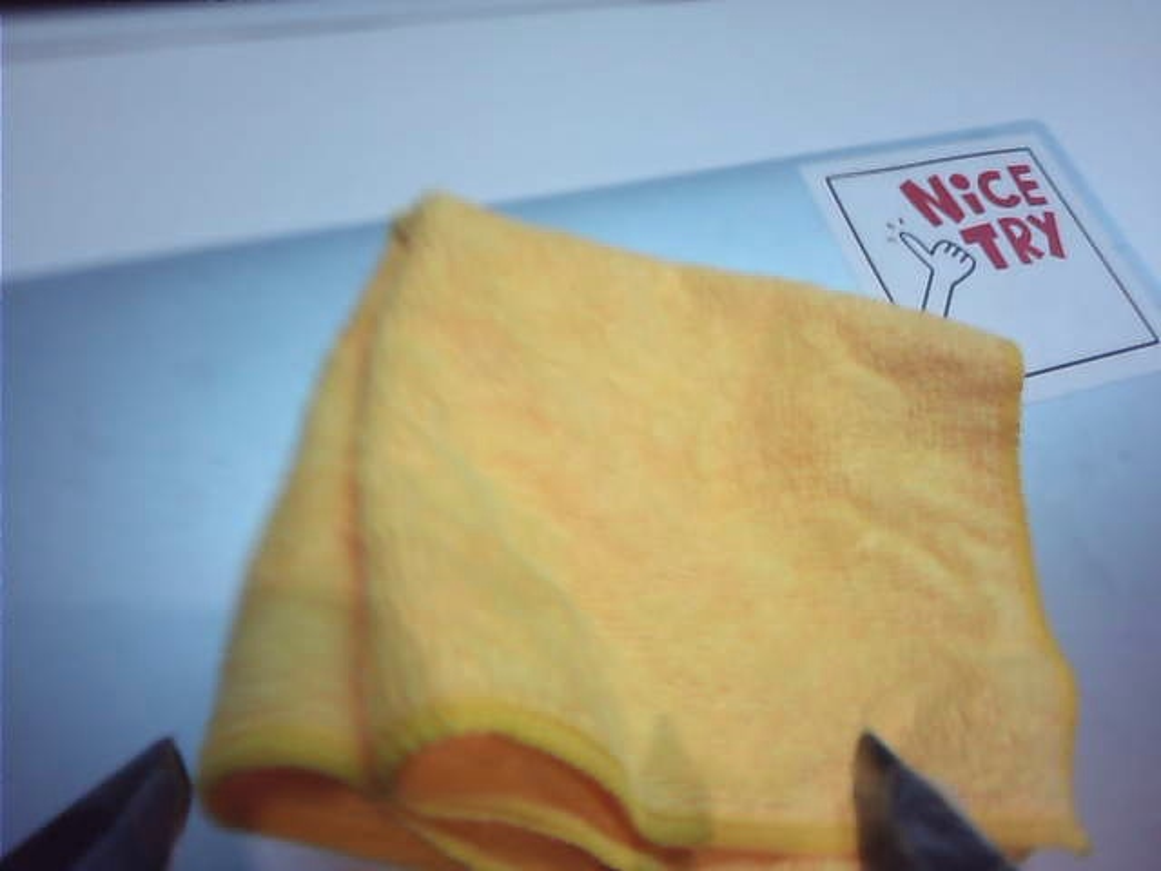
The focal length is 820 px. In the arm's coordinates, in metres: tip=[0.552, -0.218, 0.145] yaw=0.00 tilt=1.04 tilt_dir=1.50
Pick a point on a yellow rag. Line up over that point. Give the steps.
Yellow rag: pixel (635, 527)
Where the gripper would land: (499, 823)
Offset right in the image ≈ 0.026 m
Offset up in the image ≈ 0.063 m
Image right, in the arm's axes = (cos(yaw), sin(yaw)) = (cos(0.00), sin(0.00)) = (1.000, 0.000)
Image up, in the arm's axes = (-sin(yaw), cos(yaw)) = (0.000, 1.000)
Move = offset right · image right + offset up · image up = 0.026 · (1.000, 0.000) + 0.063 · (0.000, 1.000) = (0.026, 0.063) m
New position = tip + move = (0.552, -0.218) + (0.026, 0.063) = (0.578, -0.155) m
Distance to move = √(0.026² + 0.063²) = 0.068 m
Lined up to begin with (within 0.02 m)? 0.068 ≥ 0.02, so no
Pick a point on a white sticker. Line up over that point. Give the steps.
White sticker: pixel (973, 231)
Where the gripper would land: (499, 823)
Offset right in the image ≈ 0.127 m
Offset up in the image ≈ 0.165 m
Image right, in the arm's axes = (cos(yaw), sin(yaw)) = (cos(0.00), sin(0.00)) = (1.000, 0.000)
Image up, in the arm's axes = (-sin(yaw), cos(yaw)) = (0.000, 1.000)
Move = offset right · image right + offset up · image up = 0.127 · (1.000, 0.000) + 0.165 · (0.000, 1.000) = (0.127, 0.165) m
New position = tip + move = (0.552, -0.218) + (0.127, 0.165) = (0.679, -0.053) m
Distance to move = √(0.127² + 0.165²) = 0.208 m
Lined up to begin with (within 0.02 m)? 0.208 ≥ 0.02, so no
